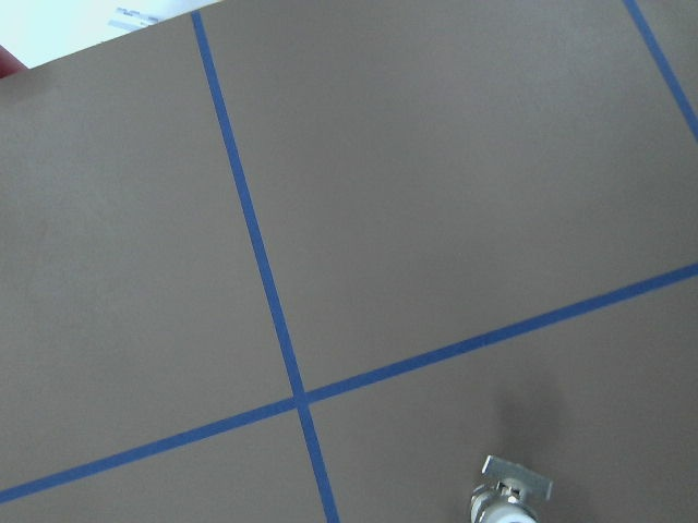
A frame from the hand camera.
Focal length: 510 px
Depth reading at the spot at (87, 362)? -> 45.0 cm
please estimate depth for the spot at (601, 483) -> 39.6 cm
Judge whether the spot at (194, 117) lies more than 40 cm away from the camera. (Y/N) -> Y
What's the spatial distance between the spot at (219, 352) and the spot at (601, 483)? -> 32.8 cm
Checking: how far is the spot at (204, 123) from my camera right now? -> 48.9 cm
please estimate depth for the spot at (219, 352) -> 44.2 cm
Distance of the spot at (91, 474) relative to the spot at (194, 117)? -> 33.5 cm
